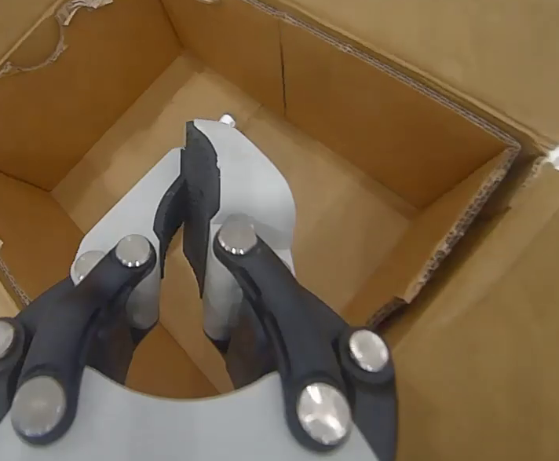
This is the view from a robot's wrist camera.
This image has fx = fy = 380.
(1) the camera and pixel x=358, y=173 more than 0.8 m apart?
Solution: no
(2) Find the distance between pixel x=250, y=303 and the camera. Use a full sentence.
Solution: Along the camera's viewing axis, pixel x=250, y=303 is 0.085 m out.
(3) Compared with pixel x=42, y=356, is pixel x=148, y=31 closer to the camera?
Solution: no
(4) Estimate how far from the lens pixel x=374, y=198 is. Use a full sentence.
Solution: Pixel x=374, y=198 is at a depth of 0.345 m.
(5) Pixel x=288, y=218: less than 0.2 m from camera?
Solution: yes
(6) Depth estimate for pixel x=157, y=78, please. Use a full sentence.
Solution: In this image, the depth of pixel x=157, y=78 is roughly 0.375 m.
